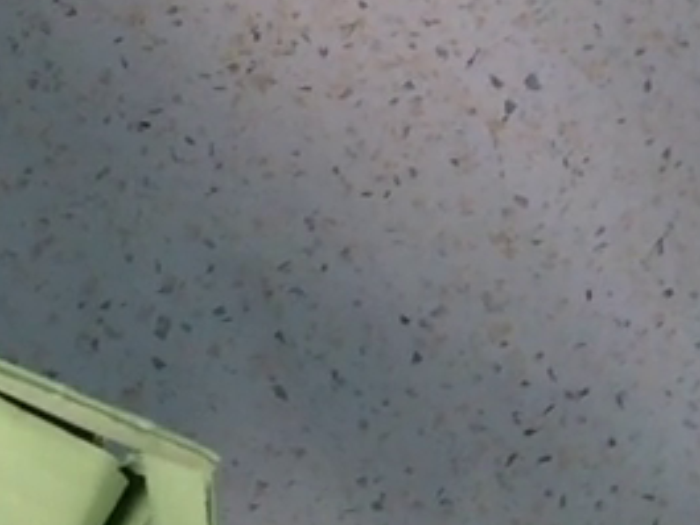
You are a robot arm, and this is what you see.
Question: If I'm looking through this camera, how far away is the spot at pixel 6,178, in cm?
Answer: 21.1 cm or so.

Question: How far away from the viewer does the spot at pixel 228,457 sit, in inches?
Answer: It's 8.4 in away.

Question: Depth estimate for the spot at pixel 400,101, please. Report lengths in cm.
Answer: That's 24.2 cm.

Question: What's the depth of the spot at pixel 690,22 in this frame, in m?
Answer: Close to 0.269 m.

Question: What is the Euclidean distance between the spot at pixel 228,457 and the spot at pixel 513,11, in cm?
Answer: About 12.6 cm, straight-line.

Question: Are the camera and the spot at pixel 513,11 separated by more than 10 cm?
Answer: Yes

